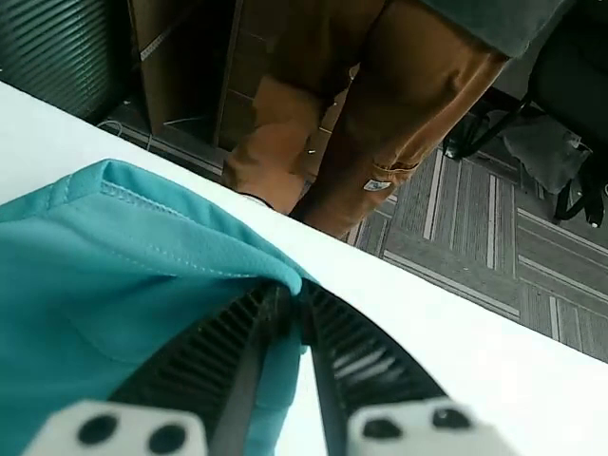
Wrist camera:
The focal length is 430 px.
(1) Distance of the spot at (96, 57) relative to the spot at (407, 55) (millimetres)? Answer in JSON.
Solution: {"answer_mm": 887}
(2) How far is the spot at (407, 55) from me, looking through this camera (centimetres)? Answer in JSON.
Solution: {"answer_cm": 61.2}
